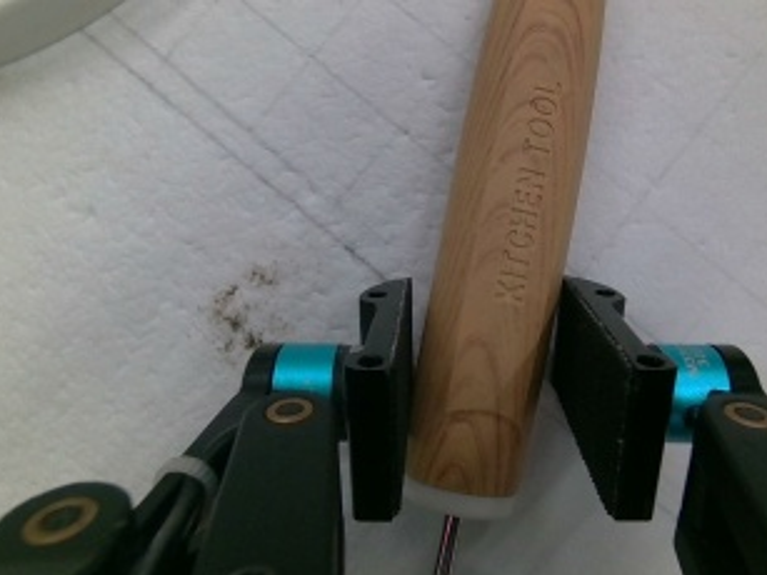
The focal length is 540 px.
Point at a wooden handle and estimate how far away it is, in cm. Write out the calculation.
Position in the image: (520, 156)
Endpoints: (443, 230), (565, 254)
Apparent size = √((565 − 443)² + (254 − 230)²) = 124 px
Physical size ≈ 2.0 cm
Distance = focal length × physical size / apparent size = 540 × 2.0 / 124 = 8.7 cm
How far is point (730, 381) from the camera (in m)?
0.074
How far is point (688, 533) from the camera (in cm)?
7.0
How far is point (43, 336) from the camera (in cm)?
11.3
